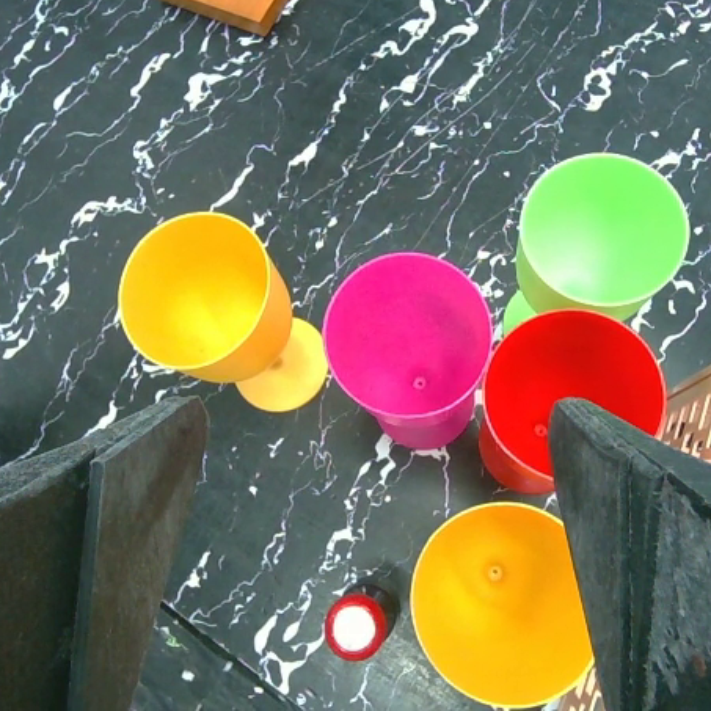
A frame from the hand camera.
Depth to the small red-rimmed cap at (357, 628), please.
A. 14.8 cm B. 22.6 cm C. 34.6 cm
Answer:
C
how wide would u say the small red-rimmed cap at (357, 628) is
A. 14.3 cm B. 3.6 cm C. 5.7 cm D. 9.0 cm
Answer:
B
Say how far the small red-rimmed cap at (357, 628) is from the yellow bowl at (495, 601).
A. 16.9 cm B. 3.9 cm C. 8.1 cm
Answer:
C
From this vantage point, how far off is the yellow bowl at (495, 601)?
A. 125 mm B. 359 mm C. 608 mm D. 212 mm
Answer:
B
